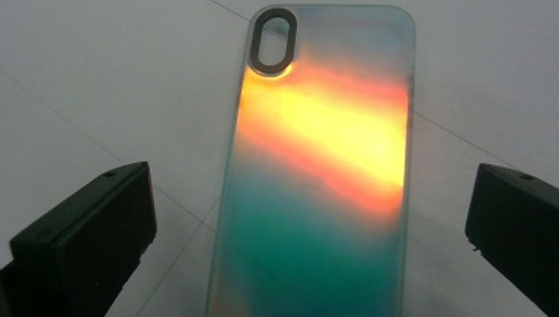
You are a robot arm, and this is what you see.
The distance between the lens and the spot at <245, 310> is 0.133 m.
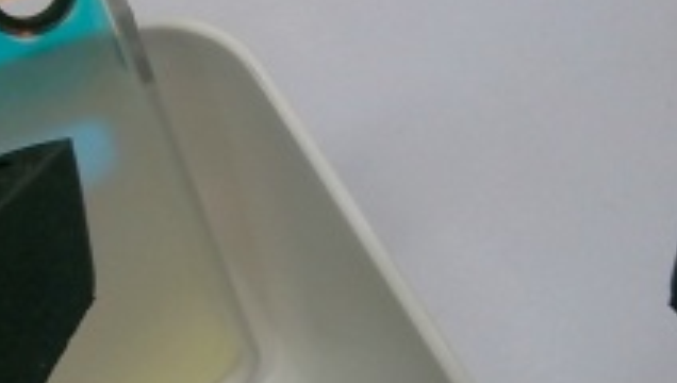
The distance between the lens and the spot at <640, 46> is 0.283 m.
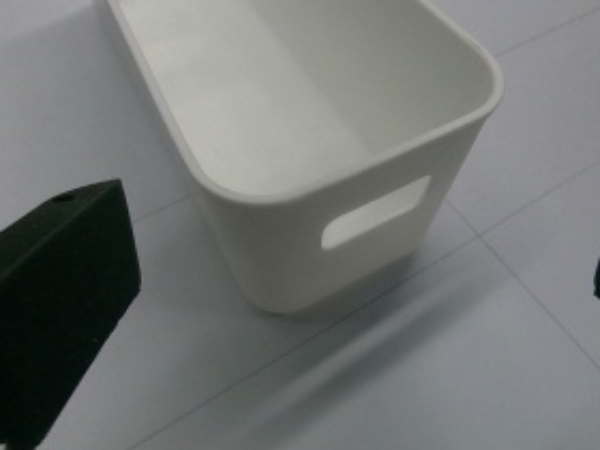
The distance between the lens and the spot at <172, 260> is 0.215 m.
